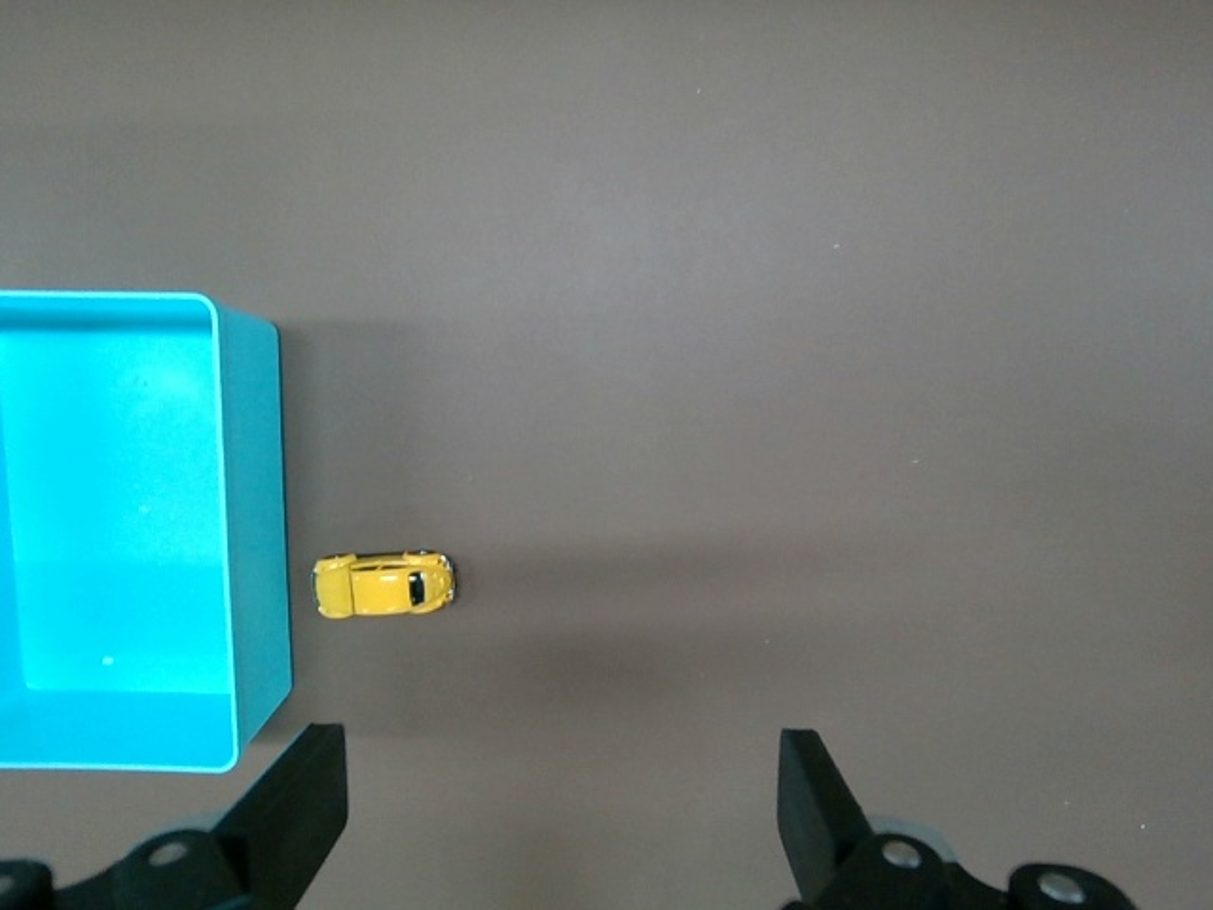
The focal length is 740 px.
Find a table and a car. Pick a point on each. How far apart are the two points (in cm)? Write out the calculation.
Table: pixel (796, 342), depth ≈ 55.7 cm
Car: pixel (383, 586), depth ≈ 55.2 cm
Gap across the image ≈ 36.3 cm
Depth gap = 55.7 - 55.2 = 0.5 cm
Distance = √(gap across the image² + depth gap²) = √(36.3² + 0.5²) = 36.3 cm
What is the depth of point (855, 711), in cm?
59.3
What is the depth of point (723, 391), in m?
0.563
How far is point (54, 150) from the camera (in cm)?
55.0
